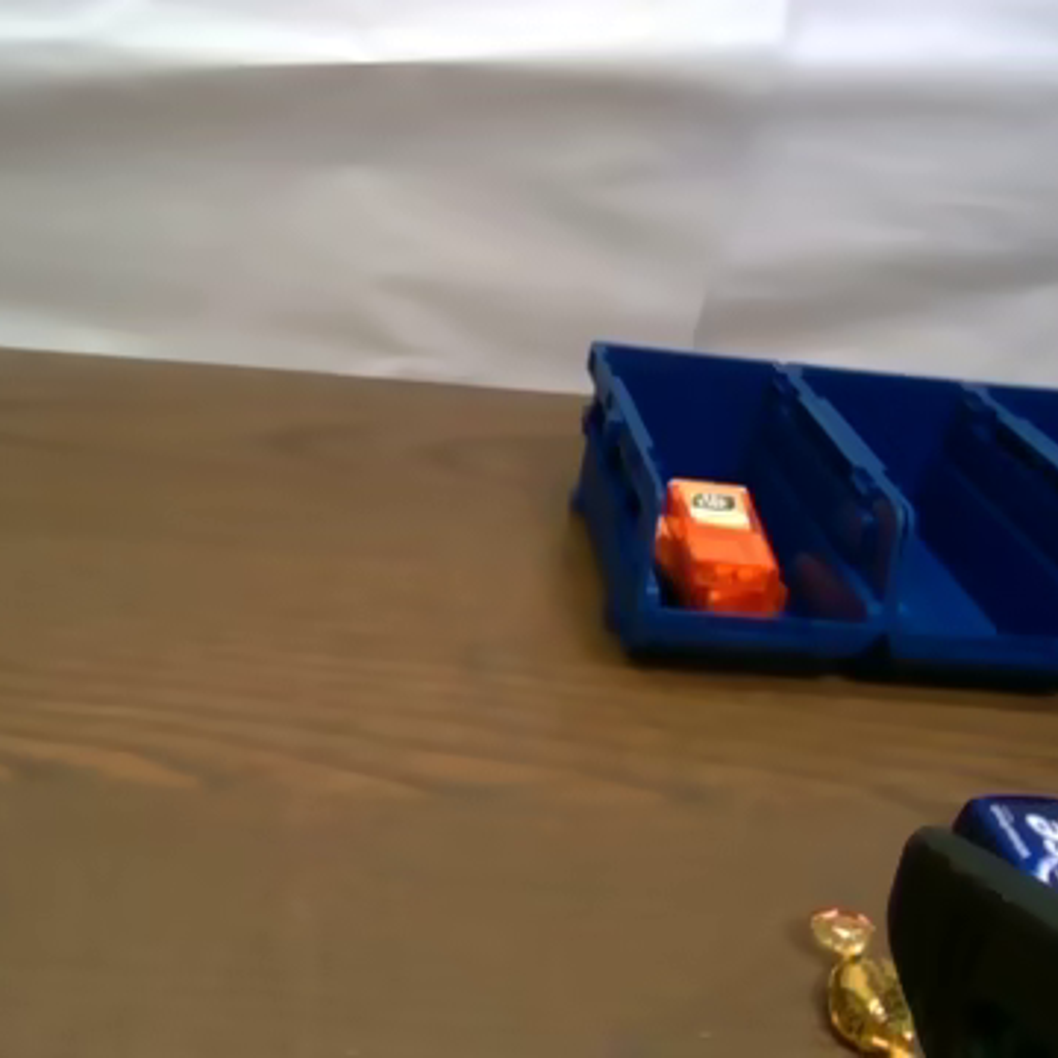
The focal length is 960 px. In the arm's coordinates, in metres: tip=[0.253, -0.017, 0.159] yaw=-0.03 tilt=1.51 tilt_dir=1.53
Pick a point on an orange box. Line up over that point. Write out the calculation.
Orange box: at (715, 559)
Where the gripper would land: below the picture
Error right in the picture ≈ 0.120 m
Error up in the picture ≈ 0.271 m
Picture right, in the arm's axes = (cos(yaw), sin(yaw)) = (cos(-0.03), sin(-0.03)) = (1.000, -0.030)
Picture up, in the arm's axes = (-sin(yaw), cos(yaw)) = (0.030, 1.000)
Move = error right × picture right + error up × picture up = 0.120 × (1.000, -0.030) + 0.271 × (0.030, 1.000) = (0.128, 0.267) m
New position = tip + move = (0.253, -0.017) + (0.128, 0.267) = (0.381, 0.250) m
Length of the move = √(0.128² + 0.267²) = 0.296 m
Lined up to begin with (within 0.02 m)? 0.296 ≥ 0.02, so no
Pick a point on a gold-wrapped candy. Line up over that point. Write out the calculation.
Gold-wrapped candy: at (865, 1003)
Where the gripper would land: below the picture
Error right in the picture ≈ 0.138 m
Error up in the picture ≈ 0.103 m
Picture right, in the arm's axes = (cos(yaw), sin(yaw)) = (cos(-0.03), sin(-0.03)) = (1.000, -0.030)
Picture up, in the arm's axes = (-sin(yaw), cos(yaw)) = (0.030, 1.000)
Move = error right × picture right + error up × picture up = 0.138 × (1.000, -0.030) + 0.103 × (0.030, 1.000) = (0.141, 0.099) m
New position = tip + move = (0.253, -0.017) + (0.141, 0.099) = (0.394, 0.082) m
Length of the move = √(0.141² + 0.099²) = 0.172 m
Lined up to begin with (within 0.02 m)? 0.172 ≥ 0.02, so no
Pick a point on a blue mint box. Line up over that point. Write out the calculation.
Blue mint box: at (1035, 833)
Where the gripper would land: below the picture
Error right in the picture ≈ 0.205 m
Error up in the picture ≈ 0.158 m
Picture right, in the arm's axes = (cos(yaw), sin(yaw)) = (cos(-0.03), sin(-0.03)) = (1.000, -0.030)
Picture up, in the arm's axes = (-sin(yaw), cos(yaw)) = (0.030, 1.000)
Move = error right × picture right + error up × picture up = 0.205 × (1.000, -0.030) + 0.158 × (0.030, 1.000) = (0.210, 0.152) m
New position = tip + move = (0.253, -0.017) + (0.210, 0.152) = (0.463, 0.135) m
Length of the move = √(0.210² + 0.152²) = 0.259 m
Lined up to begin with (within 0.02 m)? 0.259 ≥ 0.02, so no
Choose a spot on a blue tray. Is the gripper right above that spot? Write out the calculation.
Blue tray: at (1024, 533)
Where the gripper would land: below the picture
Error right in the picture ≈ 0.270 m
Error up in the picture ≈ 0.321 m
Picture right, in the arm's axes = (cos(yaw), sin(yaw)) = (cos(-0.03), sin(-0.03)) = (1.000, -0.030)
Picture up, in the arm's axes = (-sin(yaw), cos(yaw)) = (0.030, 1.000)
Move = error right × picture right + error up × picture up = 0.270 × (1.000, -0.030) + 0.321 × (0.030, 1.000) = (0.280, 0.313) m
New position = tip + move = (0.253, -0.017) + (0.280, 0.313) = (0.533, 0.296) m
Length of the move = √(0.280² + 0.313²) = 0.420 m
Lined up (within 0.02 m)? 0.420 ≥ 0.02, so no
